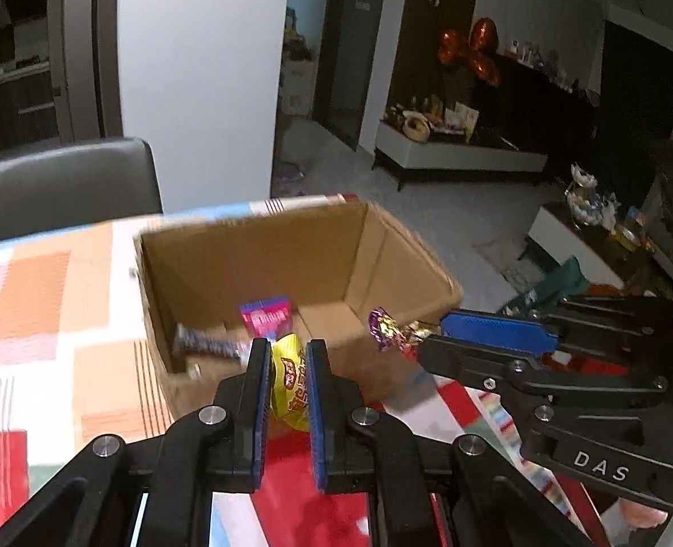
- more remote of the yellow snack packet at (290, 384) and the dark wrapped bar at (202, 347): The dark wrapped bar
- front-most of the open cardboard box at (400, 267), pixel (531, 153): The open cardboard box at (400, 267)
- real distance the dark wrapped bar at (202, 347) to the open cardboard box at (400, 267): 8.5 in
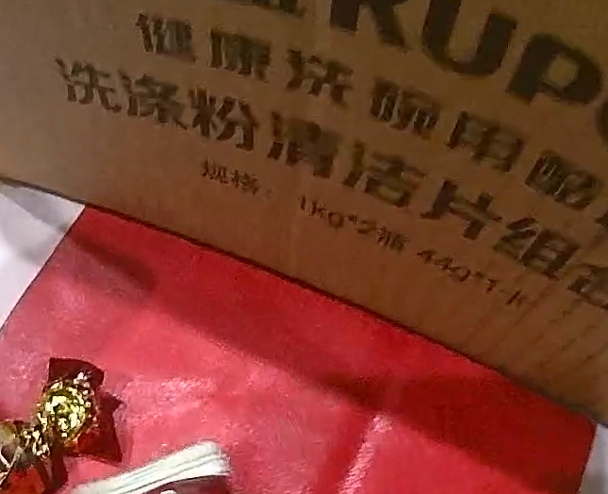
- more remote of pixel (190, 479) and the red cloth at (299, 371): The red cloth at (299, 371)
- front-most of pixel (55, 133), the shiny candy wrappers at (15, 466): The shiny candy wrappers at (15, 466)
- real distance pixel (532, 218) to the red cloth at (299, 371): 2.9 in
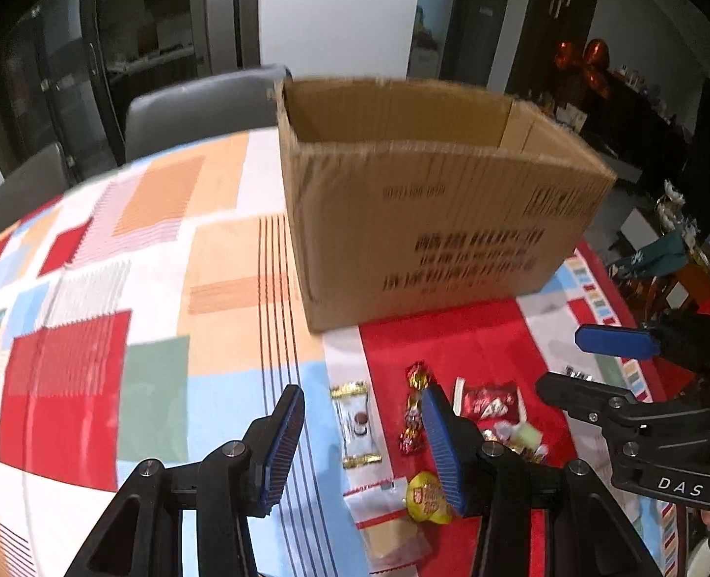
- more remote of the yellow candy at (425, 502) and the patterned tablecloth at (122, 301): The patterned tablecloth
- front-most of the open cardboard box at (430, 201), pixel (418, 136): The open cardboard box at (430, 201)
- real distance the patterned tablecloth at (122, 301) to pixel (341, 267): 9.7 in
